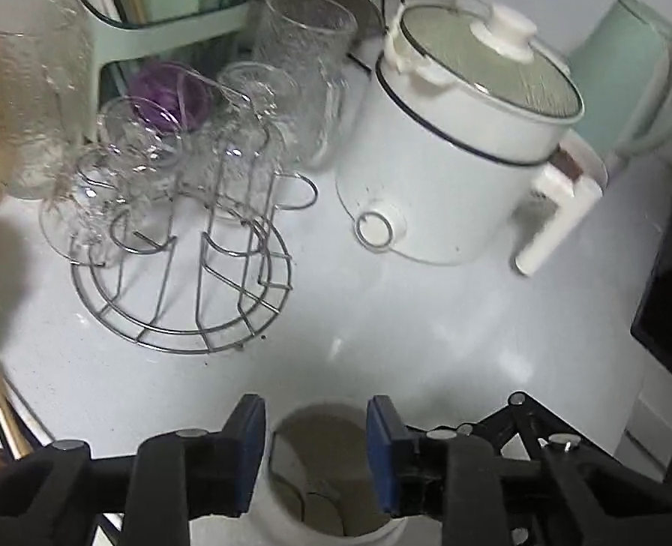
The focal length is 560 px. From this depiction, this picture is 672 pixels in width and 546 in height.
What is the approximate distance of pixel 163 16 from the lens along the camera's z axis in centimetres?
41.4

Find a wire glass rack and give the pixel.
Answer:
(184,273)

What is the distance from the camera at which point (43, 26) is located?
1.054 feet

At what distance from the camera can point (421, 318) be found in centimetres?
46.9

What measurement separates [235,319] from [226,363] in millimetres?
33

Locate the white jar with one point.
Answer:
(330, 524)

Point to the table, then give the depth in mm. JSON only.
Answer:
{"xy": [394, 325], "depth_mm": 455}

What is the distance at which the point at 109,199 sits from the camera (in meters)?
0.333

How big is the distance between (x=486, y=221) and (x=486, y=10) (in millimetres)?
721

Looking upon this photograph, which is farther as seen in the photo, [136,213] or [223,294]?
[223,294]

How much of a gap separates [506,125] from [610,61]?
39.2 centimetres

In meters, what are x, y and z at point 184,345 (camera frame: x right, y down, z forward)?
(-0.105, 0.050, 0.382)

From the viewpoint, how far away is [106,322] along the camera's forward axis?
0.370 meters

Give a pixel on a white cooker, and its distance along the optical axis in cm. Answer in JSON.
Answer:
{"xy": [457, 160], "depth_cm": 41.7}

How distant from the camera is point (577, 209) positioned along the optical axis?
0.455 metres

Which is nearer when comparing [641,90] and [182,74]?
[182,74]

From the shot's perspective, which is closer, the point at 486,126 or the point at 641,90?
the point at 486,126

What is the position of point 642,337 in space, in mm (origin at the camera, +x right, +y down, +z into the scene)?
(331, 68, 543)

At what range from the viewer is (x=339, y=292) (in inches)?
18.12

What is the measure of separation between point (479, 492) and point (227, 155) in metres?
0.356

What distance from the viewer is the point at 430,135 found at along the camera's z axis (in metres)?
0.412
